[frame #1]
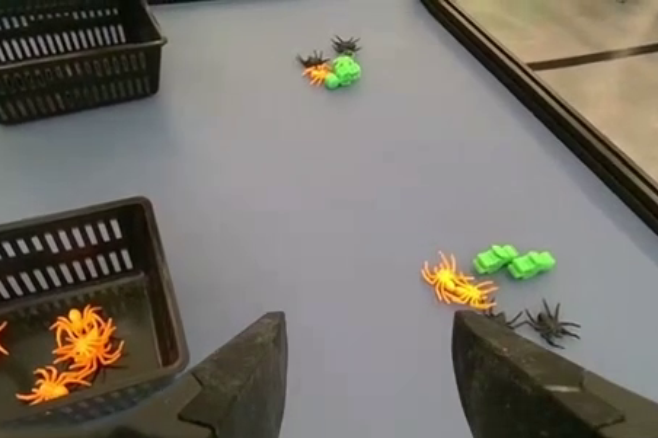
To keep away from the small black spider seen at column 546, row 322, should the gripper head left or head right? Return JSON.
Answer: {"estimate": "left"}
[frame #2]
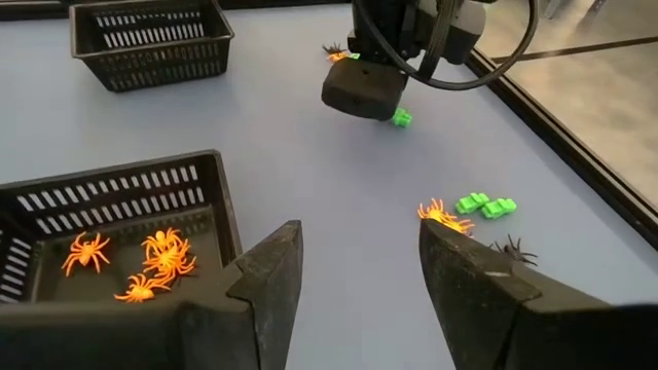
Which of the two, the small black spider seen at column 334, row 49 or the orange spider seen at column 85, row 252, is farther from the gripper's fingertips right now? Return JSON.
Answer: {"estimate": "small black spider"}
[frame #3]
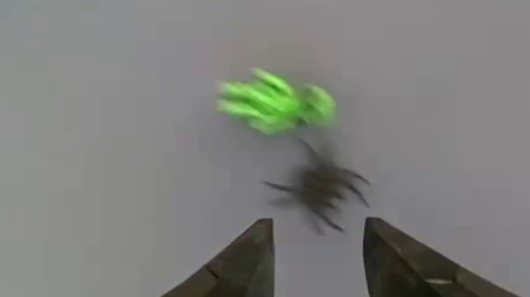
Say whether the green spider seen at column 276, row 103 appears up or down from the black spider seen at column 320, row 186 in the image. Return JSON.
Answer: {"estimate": "up"}
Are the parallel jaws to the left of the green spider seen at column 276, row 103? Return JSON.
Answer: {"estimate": false}
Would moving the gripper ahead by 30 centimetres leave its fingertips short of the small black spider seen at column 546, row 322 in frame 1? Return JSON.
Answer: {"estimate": false}
